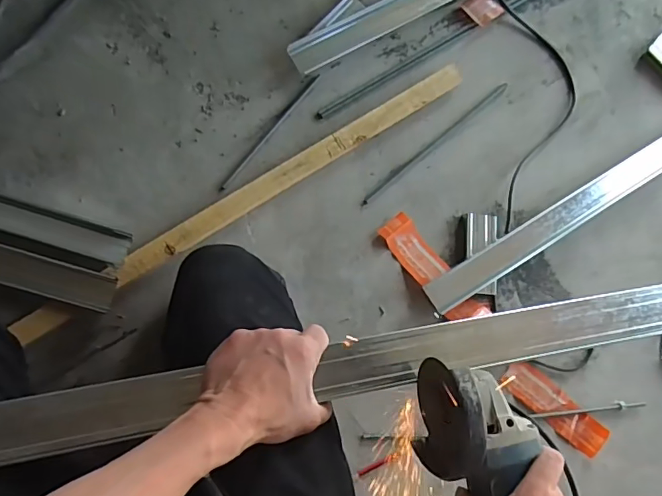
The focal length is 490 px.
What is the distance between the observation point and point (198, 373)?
44.7 centimetres

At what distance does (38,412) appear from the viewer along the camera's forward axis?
0.407m

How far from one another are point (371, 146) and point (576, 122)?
356mm

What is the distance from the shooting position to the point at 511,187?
0.771 meters

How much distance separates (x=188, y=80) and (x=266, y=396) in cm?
50.0

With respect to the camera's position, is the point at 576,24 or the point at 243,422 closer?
the point at 243,422

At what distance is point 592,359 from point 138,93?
783mm

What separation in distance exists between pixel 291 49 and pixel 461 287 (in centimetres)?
42.5

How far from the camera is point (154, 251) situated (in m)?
0.660

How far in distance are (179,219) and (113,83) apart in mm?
212

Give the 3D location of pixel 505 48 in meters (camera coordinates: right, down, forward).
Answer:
(0.281, -0.320, 0.806)

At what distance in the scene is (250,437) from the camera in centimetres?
39.3

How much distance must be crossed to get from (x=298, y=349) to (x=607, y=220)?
0.610 meters

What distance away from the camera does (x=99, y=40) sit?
2.308 feet

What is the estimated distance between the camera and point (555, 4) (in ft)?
2.742

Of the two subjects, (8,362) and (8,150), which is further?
(8,150)

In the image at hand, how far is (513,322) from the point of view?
20.17 inches

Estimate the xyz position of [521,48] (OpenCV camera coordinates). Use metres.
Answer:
(0.308, -0.323, 0.812)

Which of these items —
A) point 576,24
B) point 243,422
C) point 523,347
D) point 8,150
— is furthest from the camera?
point 576,24

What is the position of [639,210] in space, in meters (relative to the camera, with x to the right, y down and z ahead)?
(0.502, -0.060, 0.809)

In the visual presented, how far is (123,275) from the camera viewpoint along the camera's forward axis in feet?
2.104

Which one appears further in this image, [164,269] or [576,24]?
[576,24]

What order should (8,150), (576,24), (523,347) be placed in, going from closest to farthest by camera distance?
(523,347) → (8,150) → (576,24)
